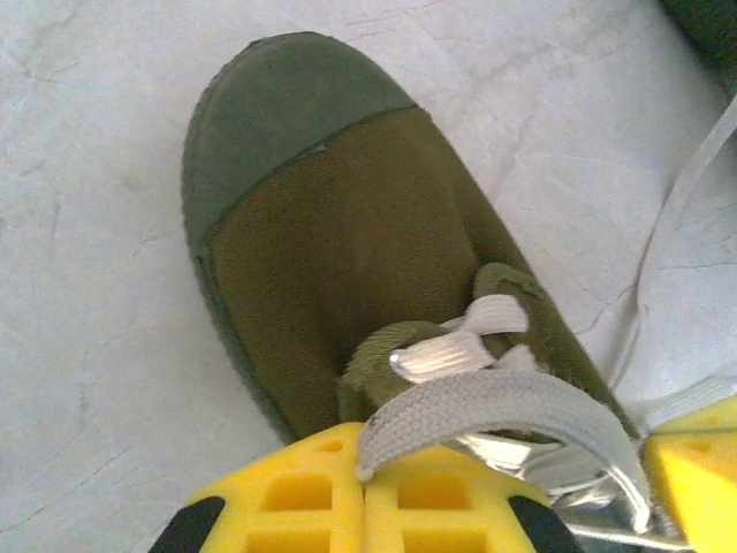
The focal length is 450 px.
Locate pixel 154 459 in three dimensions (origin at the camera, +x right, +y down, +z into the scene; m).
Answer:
(-0.066, 0.058, 0.143)

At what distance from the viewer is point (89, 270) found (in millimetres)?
144

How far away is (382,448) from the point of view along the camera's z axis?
0.066 metres

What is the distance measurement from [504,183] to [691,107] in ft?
0.469

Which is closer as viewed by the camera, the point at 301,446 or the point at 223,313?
the point at 301,446

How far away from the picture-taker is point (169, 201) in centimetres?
15.5

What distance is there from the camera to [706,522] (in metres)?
0.095

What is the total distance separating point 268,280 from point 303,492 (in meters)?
0.063

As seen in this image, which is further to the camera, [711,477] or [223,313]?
[223,313]

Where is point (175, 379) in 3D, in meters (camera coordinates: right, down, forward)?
(-0.061, 0.033, 0.148)

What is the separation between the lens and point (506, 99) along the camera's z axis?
0.210 metres

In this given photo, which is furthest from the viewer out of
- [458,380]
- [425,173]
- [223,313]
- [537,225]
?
[537,225]

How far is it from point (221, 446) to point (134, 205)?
86 mm

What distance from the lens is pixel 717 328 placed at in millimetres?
234

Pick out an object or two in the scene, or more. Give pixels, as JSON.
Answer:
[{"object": "pale grey lace", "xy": [507, 403]}]

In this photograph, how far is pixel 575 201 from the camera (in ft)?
0.705

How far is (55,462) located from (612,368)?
22.1cm

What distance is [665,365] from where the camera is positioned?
0.219m
